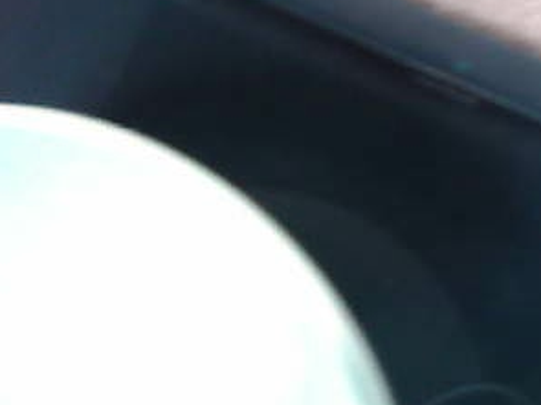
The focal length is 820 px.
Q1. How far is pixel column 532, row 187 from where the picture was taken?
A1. 14.3cm

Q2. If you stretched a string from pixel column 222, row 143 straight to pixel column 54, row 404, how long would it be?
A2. 5.7cm

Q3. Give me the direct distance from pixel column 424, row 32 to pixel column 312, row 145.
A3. 2.9cm

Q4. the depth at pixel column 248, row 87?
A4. 16.0cm

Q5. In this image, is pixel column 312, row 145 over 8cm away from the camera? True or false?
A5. True

